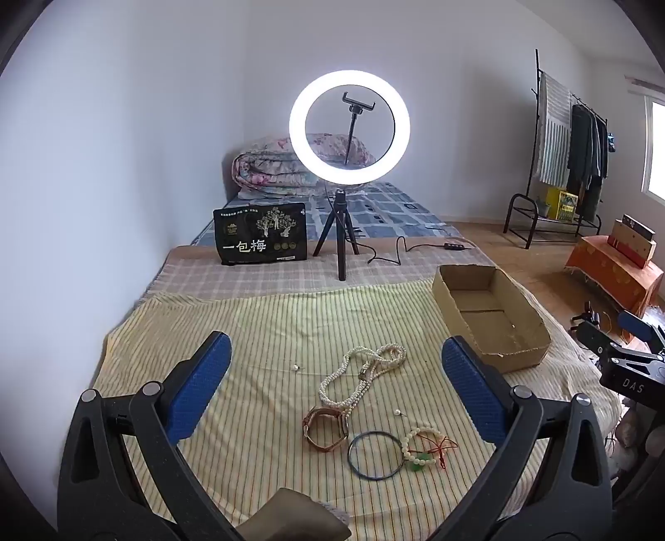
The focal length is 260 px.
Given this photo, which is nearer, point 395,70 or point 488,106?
point 395,70

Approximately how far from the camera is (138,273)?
0.474 m

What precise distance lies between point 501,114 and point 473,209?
0.900 meters

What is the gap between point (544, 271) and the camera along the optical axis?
1274 millimetres

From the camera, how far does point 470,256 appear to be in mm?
695

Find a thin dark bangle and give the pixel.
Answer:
[376,454]

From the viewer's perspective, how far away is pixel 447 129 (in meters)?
1.601

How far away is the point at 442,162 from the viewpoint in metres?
1.734

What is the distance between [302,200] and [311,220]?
0.304m

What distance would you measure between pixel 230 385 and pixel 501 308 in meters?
0.539

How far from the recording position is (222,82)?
0.943 metres

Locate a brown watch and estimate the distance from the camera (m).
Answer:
[326,428], 0.274 m

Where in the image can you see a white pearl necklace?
(361,374)

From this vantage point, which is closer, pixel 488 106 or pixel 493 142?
pixel 488 106

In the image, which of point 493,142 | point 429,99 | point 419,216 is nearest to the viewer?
point 419,216

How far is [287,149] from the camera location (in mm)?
1136

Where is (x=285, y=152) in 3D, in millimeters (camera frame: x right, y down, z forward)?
(-231, -529, 1138)

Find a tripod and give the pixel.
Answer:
(349, 129)

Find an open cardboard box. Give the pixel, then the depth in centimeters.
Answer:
(491, 318), 44.0 centimeters

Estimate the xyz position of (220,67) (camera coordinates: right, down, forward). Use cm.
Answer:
(-53.8, -92.8, 86.9)

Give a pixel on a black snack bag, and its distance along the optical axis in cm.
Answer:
(260, 239), 61.5 cm

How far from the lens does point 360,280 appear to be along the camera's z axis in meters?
0.575

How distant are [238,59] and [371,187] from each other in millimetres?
1201
